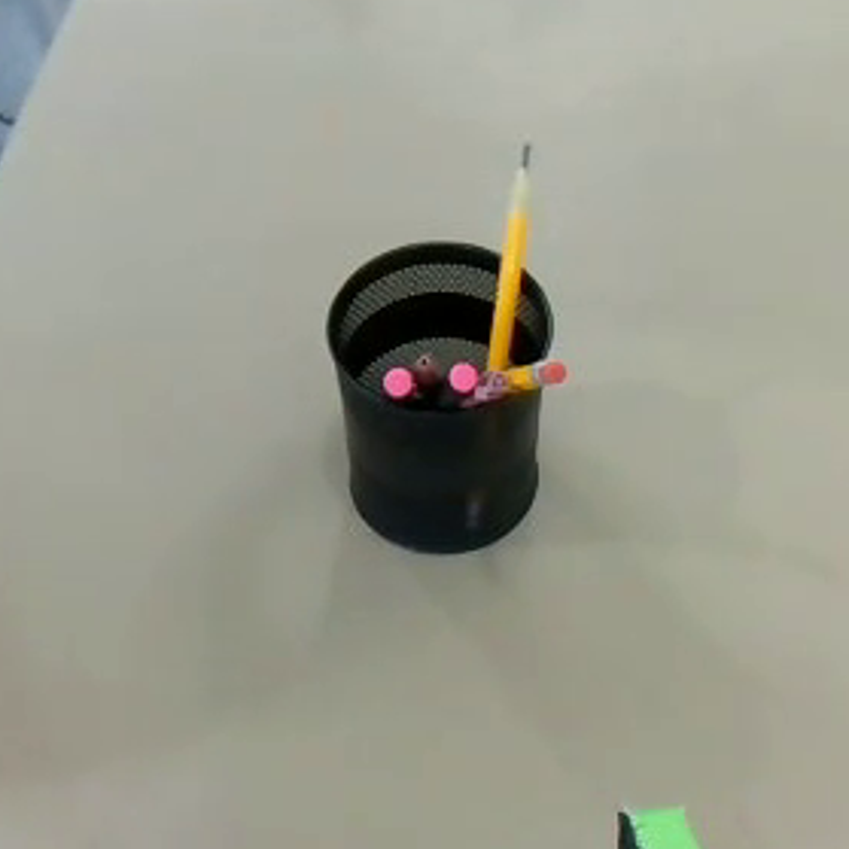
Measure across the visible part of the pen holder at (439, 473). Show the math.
Real span: about 12.5 cm
Edges: (415, 244), (462, 551)
Span in the image = sqrt((462 - 415)^2 + (551 - 244)^2) = 311 px
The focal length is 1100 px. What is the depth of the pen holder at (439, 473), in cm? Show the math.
Distance = focal length * real span / span in the image = 1100 * 12.5 / 311 = 44.2 cm
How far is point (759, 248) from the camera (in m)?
0.524
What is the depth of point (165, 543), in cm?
48.0
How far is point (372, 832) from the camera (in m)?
0.406
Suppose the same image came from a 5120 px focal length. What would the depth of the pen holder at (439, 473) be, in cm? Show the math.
Distance = focal length * real span / span in the image = 5120 * 12.5 / 311 = 205.8 cm
